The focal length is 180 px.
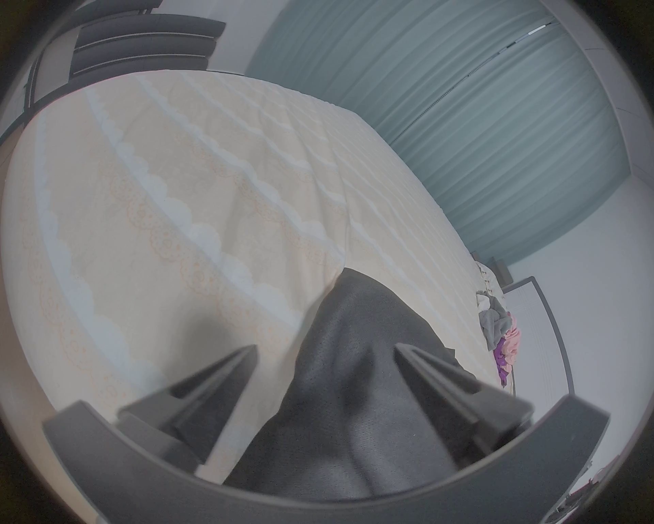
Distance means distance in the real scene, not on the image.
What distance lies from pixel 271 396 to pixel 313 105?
674 millimetres

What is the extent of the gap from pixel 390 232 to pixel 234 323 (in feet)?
0.846

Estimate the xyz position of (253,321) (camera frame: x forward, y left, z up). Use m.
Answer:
(0.090, 0.040, -0.033)

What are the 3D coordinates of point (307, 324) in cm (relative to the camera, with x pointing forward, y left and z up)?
(11.7, 1.3, -4.3)

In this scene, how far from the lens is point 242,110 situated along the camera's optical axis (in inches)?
7.40

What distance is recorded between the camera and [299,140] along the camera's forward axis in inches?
9.05

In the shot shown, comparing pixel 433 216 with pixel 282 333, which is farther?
pixel 433 216

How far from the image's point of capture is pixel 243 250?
0.105 meters

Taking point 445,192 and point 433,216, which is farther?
point 445,192

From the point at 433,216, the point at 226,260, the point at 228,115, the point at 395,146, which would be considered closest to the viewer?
the point at 226,260

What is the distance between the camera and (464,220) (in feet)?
4.392

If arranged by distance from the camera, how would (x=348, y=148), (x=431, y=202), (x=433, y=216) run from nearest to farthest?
(x=348, y=148), (x=433, y=216), (x=431, y=202)

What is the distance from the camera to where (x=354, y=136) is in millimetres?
501

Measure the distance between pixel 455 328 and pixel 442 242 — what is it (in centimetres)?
36.0

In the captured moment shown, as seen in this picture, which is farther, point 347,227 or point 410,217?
point 410,217

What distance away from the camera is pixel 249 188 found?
5.19 inches

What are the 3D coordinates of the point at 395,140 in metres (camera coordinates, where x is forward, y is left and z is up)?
(1.190, -0.554, 0.978)

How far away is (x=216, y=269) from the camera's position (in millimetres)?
89

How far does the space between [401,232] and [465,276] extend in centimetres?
52.1

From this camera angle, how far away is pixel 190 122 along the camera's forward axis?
121 mm

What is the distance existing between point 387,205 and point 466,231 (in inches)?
64.08

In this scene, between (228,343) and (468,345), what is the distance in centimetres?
46.7

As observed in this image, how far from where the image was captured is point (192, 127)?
0.391 ft
